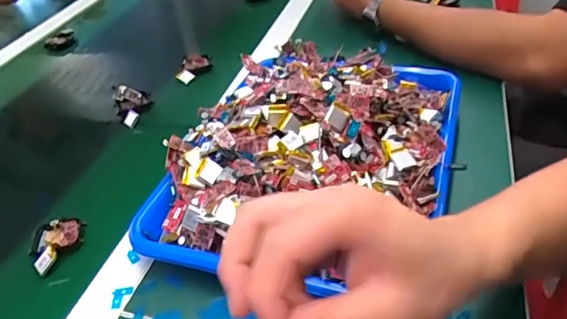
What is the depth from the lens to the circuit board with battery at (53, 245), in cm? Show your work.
Edges: (34, 269), (85, 223)
True size across the view ≈ 6.3 cm
Apparent size = √((85 − 34)² + (269 − 223)²) = 69 px
Focal length ≈ 480 px
Distance from the camera = focal length × true size ÷ apparent size = 480 × 6.3 ÷ 69 = 43.8 cm
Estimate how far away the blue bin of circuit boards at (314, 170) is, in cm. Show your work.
Edges: (133, 218), (456, 136)
True size across the view ≈ 32.3 cm
Apparent size = √((456 − 133)² + (218 − 136)²) = 333 px
Distance from the camera = focal length × true size ÷ apparent size = 480 × 32.3 ÷ 333 = 46.6 cm
